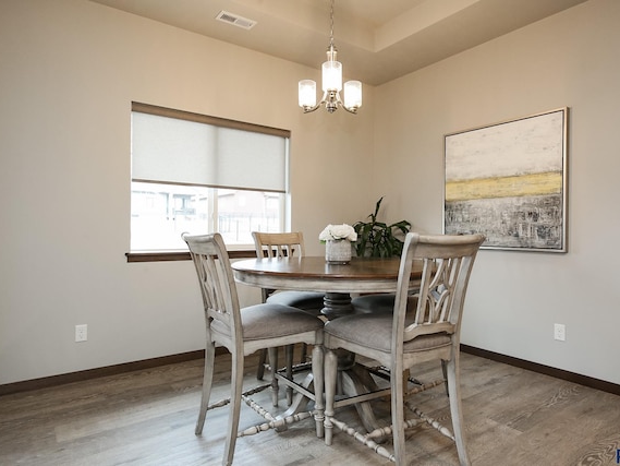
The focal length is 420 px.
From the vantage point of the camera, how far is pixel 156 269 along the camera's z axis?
3.18 meters

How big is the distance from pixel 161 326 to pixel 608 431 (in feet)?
9.51

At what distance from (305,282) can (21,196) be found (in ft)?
6.70

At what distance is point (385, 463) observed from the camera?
1834mm

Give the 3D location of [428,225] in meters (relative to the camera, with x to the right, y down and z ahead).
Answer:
(1.11, -0.07, 3.87)

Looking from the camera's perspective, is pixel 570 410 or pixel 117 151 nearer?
pixel 570 410

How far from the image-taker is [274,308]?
2149 millimetres

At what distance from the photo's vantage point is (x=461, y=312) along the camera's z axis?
184 centimetres

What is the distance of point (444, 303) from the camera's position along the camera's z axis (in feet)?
5.87

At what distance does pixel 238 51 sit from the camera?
3541mm

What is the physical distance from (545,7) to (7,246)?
12.8ft

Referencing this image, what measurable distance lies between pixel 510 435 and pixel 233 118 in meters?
2.96

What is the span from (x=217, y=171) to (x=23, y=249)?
1.46m

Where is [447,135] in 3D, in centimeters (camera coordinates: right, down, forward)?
(123, -87, 370)

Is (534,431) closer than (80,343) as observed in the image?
Yes

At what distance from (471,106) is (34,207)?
3.39 m

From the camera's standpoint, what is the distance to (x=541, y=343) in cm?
304

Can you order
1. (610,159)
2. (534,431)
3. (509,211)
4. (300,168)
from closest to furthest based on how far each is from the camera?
(534,431) → (610,159) → (509,211) → (300,168)

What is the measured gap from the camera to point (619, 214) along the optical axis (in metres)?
2.63

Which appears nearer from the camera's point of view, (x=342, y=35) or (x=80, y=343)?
(x=80, y=343)

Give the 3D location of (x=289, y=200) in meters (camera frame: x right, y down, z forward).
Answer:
(-0.19, -0.30, 3.88)

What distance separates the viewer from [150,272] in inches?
124

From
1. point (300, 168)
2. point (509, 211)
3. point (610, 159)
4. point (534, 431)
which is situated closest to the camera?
point (534, 431)
